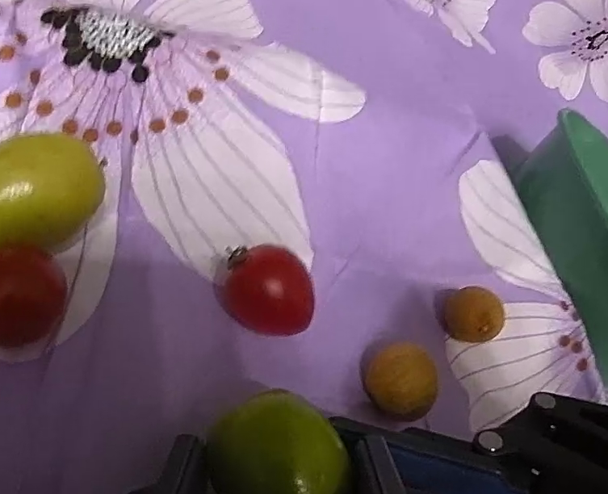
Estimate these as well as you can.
the spot at (74, 420) z-depth: 11 cm
far object the spot at (127, 263) vs the spot at (400, 179): the spot at (400, 179)
camera range to the spot at (507, 262): 24 cm
deeper object, the spot at (477, 173) vs the spot at (448, 341): the spot at (477, 173)
estimated depth of the spot at (401, 220): 23 cm
